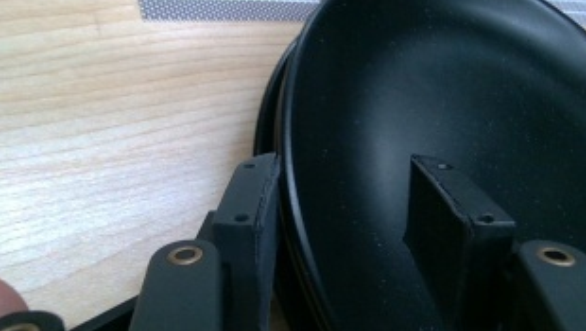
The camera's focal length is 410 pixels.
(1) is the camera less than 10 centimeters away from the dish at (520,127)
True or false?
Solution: False.
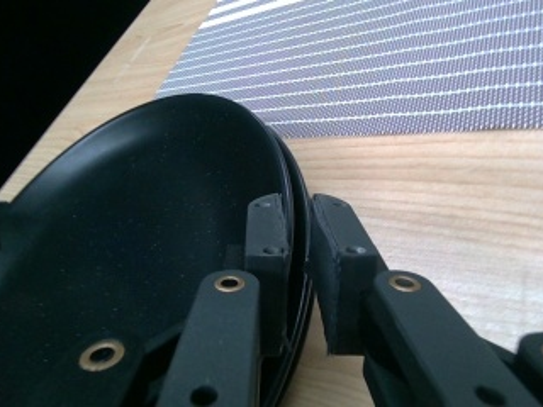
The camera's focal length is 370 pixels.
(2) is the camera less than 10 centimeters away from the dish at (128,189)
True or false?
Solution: False.
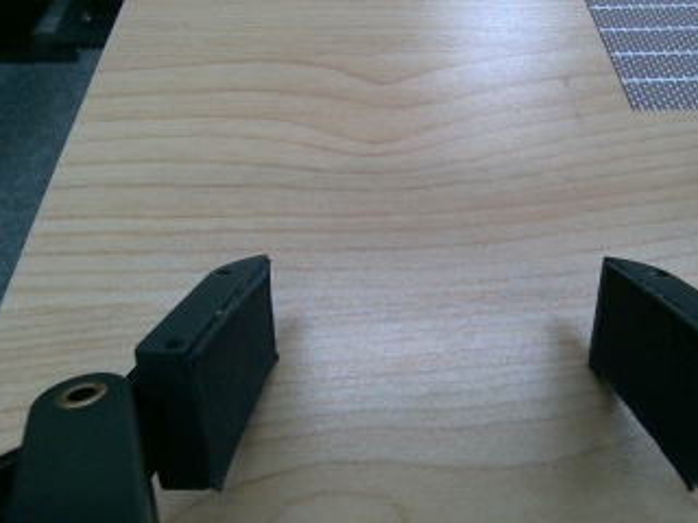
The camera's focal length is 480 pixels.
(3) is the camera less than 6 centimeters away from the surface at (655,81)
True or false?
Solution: False.
